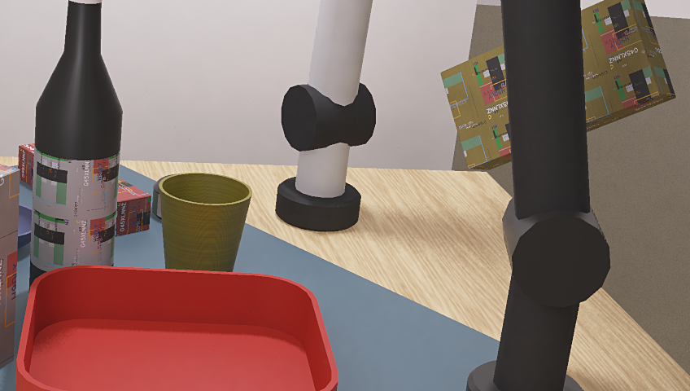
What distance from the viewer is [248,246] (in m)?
1.394

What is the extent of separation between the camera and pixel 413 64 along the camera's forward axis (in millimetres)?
1828

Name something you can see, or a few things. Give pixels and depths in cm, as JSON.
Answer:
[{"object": "cup", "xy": [203, 224], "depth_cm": 123.3}]

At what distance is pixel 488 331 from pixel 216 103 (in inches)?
25.88

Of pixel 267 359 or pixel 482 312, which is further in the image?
pixel 482 312

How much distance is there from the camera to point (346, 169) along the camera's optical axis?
4.838 feet

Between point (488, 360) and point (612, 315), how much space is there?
195mm

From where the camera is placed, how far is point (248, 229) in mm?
1440

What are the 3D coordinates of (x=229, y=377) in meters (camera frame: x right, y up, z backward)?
(-0.098, -0.155, -1.108)

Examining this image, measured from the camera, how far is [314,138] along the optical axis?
1.416 m

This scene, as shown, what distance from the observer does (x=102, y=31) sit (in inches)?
67.19

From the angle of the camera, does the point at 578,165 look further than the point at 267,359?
No

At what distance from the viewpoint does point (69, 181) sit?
114.4 centimetres

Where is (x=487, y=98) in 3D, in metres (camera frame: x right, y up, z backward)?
(0.128, 0.086, -1.165)

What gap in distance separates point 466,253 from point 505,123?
32.0 cm

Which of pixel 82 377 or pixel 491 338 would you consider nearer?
pixel 82 377

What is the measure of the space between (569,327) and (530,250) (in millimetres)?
87

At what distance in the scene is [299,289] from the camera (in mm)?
1177
